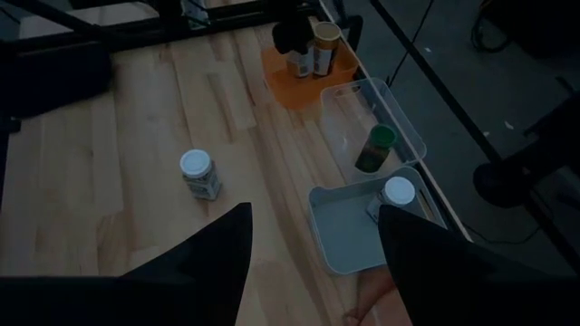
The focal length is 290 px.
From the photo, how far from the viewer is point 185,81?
26.21 inches

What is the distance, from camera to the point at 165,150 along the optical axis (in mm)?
576

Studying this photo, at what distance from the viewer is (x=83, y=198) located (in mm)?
519

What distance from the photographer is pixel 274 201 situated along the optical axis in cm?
54.0

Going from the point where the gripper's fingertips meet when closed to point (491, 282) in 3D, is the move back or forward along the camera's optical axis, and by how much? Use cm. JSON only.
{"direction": "back", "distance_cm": 5.4}

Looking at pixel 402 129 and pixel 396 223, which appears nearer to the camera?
pixel 396 223

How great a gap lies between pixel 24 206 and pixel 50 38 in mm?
409

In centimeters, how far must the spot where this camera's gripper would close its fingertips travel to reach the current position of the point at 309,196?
37.4

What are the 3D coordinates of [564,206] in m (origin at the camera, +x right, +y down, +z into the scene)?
(1.363, 0.205, 1.472)

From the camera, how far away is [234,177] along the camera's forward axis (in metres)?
0.559

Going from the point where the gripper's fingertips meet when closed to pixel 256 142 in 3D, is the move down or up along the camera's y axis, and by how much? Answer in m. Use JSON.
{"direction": "up", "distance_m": 0.064}

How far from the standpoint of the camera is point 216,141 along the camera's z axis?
594 mm

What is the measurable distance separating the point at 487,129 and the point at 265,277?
170.5 centimetres

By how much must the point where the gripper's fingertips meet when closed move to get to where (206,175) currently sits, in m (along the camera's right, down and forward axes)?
(-0.144, -0.003, 0.344)

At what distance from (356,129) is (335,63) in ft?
0.580

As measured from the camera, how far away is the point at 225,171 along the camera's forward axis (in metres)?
0.564

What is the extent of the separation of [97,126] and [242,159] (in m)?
0.306

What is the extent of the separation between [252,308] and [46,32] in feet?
2.592

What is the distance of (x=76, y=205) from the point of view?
51.3cm

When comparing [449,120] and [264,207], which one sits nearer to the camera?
[264,207]

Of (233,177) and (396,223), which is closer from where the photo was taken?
(396,223)

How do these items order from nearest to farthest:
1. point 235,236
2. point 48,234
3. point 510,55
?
1. point 235,236
2. point 48,234
3. point 510,55

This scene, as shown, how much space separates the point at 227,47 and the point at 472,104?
5.310 feet

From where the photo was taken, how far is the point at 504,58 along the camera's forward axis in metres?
1.967

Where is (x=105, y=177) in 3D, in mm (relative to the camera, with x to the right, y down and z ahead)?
(-346, 23, 541)

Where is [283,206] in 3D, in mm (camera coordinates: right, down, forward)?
(-18, 75, 536)

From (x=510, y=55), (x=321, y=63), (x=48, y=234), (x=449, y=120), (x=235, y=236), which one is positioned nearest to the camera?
(x=235, y=236)
